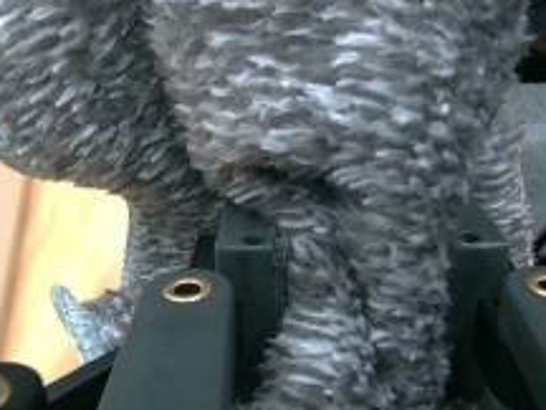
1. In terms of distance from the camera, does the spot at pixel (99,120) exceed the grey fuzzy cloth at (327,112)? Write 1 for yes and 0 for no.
1
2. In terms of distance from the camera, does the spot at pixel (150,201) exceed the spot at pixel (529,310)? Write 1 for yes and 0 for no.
1
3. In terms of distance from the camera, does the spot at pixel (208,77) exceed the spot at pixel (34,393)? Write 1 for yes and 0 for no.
1
